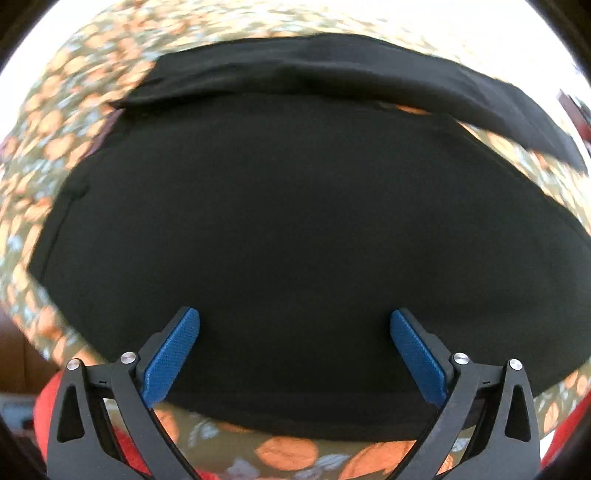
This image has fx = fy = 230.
**What's the additional depth of the spot at pixel [413, 100] compared with the spot at pixel [367, 370] in mm?**
The spot at pixel [413, 100] is 55mm farther back.

**How far are the spot at pixel [413, 100] and the spot at pixel [448, 331] from each other in mm?**
Just about 190mm.

**In this image, is the spot at pixel [448, 331] over 64mm away from the camera? Write 1 for yes and 0 for no.**
1

